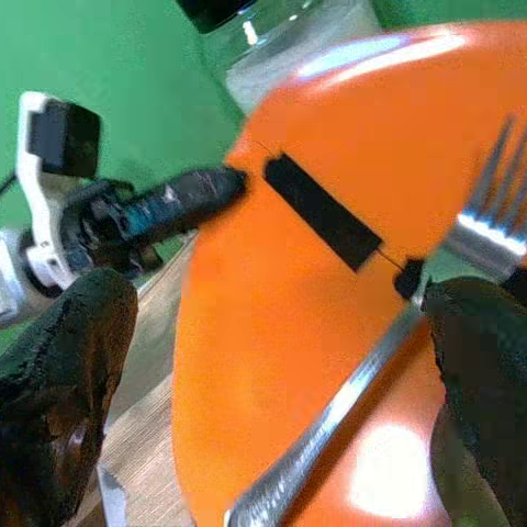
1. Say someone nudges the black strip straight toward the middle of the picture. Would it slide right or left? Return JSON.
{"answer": "left"}
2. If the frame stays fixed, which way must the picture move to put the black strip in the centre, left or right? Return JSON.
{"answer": "left"}
